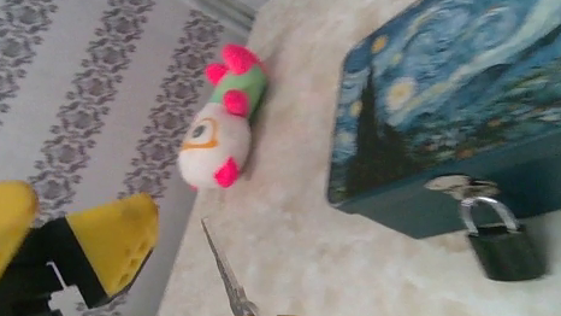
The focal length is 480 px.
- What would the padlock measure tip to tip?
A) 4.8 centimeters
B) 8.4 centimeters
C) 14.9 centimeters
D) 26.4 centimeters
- A
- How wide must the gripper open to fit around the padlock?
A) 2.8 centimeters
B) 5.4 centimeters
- A
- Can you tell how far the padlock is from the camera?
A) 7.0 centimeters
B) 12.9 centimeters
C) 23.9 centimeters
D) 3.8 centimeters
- C
